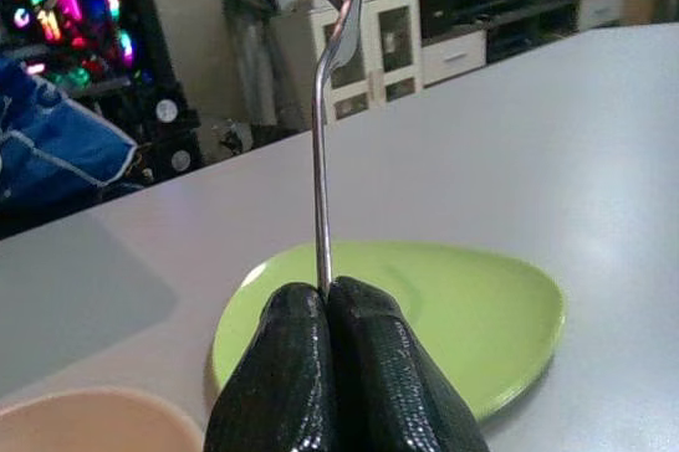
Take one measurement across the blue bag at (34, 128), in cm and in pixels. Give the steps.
True size ≈ 20.9 cm
Opposite edges: (34, 77), (34, 209)
Apparent size = 209 − 77 = 132 px
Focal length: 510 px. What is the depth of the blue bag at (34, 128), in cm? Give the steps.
Depth = focal length × true size ÷ apparent size = 510 × 20.9 ÷ 132 = 80.8 cm
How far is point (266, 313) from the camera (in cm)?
8.6
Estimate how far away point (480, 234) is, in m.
0.43
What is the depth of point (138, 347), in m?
0.37
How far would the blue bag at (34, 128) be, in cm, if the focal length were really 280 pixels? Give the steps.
Depth = focal length × true size ÷ apparent size = 280 × 20.9 ÷ 132 = 44.3 cm
